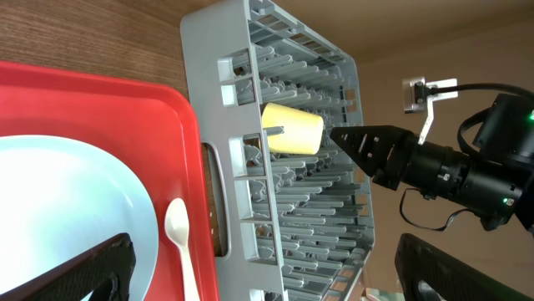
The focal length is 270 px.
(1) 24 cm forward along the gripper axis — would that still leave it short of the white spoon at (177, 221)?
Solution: no
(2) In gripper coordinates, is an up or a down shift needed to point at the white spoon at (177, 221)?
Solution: down
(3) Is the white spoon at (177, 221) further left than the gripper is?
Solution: yes
